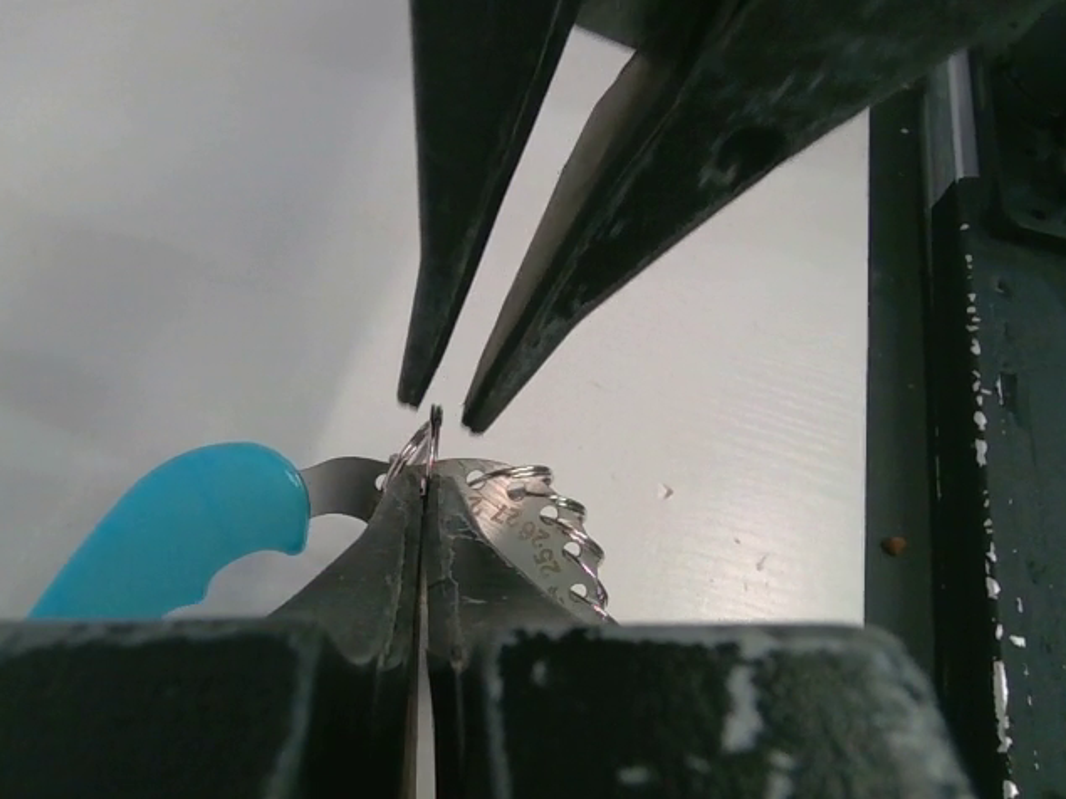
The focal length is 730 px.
Give me the width of the bright blue plastic segment, please. Reply in plain English.
The bright blue plastic segment is roughly 29 millimeters across.

The bright blue plastic segment — depth? Reply in plain English.
Along the camera's viewing axis, the bright blue plastic segment is 159 millimeters out.

